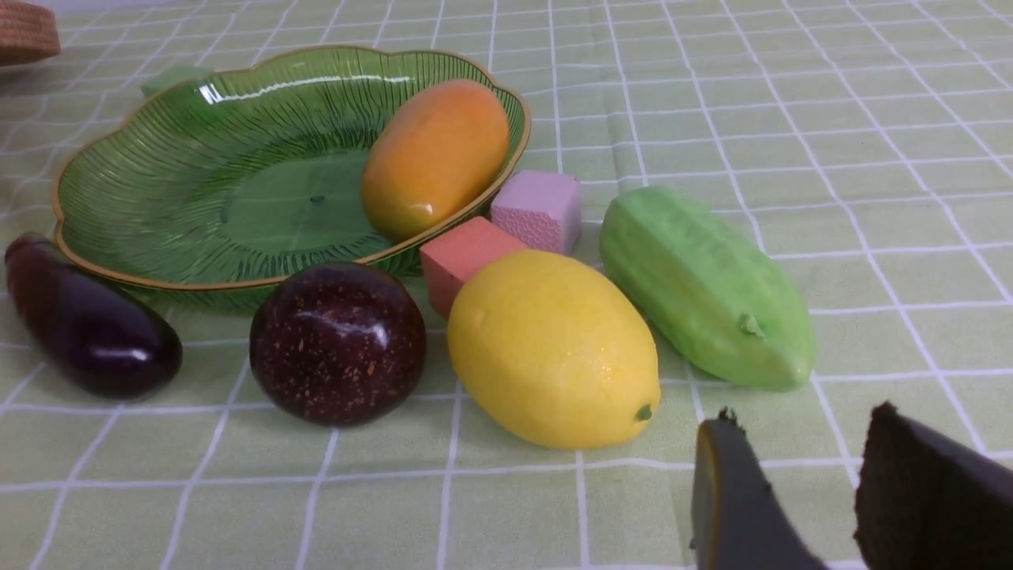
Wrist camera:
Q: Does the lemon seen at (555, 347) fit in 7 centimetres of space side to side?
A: No.
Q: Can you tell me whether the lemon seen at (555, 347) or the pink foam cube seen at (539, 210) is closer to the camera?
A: lemon
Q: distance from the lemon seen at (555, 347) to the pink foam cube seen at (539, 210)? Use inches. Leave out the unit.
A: 4.4
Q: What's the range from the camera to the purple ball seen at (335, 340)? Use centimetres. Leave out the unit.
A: 27.0
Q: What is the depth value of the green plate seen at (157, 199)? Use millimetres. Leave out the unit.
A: 415
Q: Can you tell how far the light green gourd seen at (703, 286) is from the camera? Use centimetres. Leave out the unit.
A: 28.9
